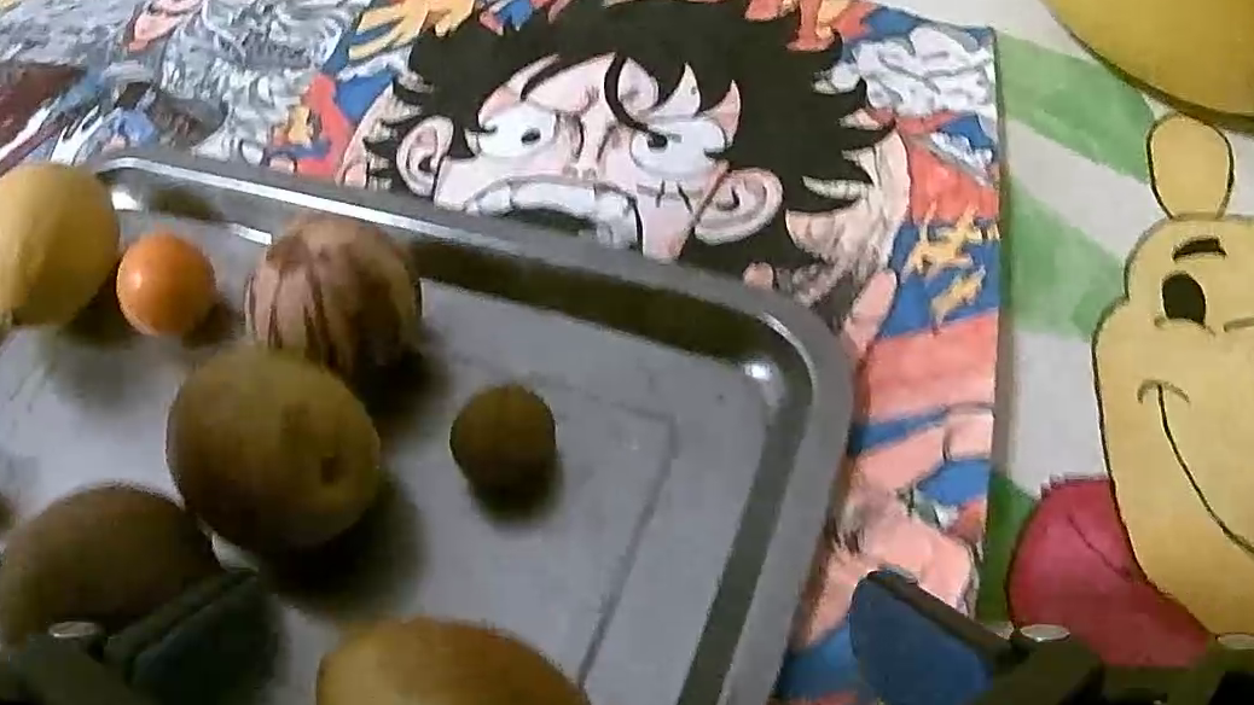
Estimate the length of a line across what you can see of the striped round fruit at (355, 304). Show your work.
True span ≈ 5.0 cm
Edges: (262, 258), (422, 338)
Apparent span = √((422 − 262)² + (338 − 258)²) = 179 px
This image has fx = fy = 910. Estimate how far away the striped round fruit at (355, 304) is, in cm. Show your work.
Depth = focal length × true span ÷ apparent span = 910 × 5.0 ÷ 179 = 25.4 cm
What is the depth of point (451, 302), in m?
0.279
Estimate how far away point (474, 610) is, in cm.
22.6
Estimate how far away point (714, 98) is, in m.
0.314
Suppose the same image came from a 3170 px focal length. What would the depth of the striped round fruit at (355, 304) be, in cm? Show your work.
Depth = focal length × true span ÷ apparent span = 3170 × 5.0 ÷ 179 = 88.5 cm
